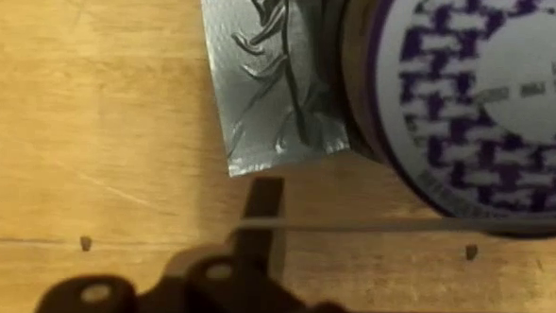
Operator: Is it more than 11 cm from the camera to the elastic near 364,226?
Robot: Yes.
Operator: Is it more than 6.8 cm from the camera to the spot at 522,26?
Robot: Yes.
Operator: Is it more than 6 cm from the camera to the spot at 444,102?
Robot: Yes.
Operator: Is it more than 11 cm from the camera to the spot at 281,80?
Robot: Yes.
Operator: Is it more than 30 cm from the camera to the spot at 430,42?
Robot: No.
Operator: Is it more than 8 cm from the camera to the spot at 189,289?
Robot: Yes.
